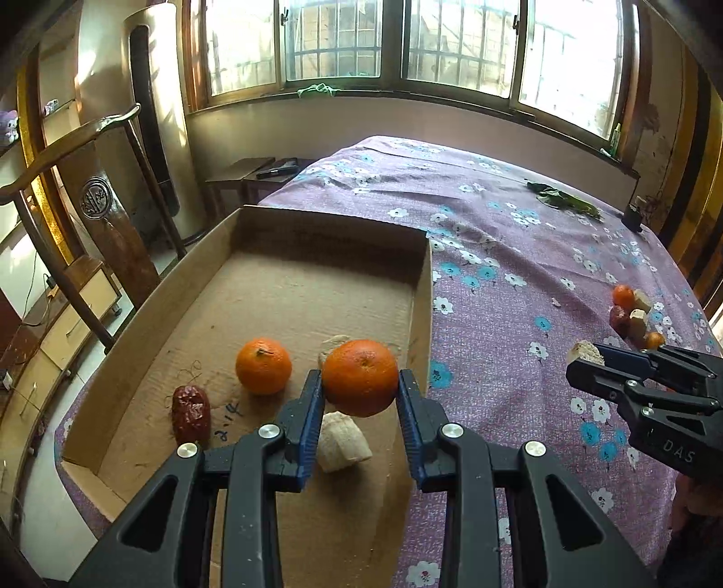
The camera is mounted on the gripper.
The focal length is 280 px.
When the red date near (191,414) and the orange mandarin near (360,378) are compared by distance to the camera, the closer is the orange mandarin.
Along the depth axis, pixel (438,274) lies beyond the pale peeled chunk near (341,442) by 143 millimeters.
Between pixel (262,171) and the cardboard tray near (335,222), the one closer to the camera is the cardboard tray near (335,222).
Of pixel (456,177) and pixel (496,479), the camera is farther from pixel (456,177).
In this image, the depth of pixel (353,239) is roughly 275 millimeters.
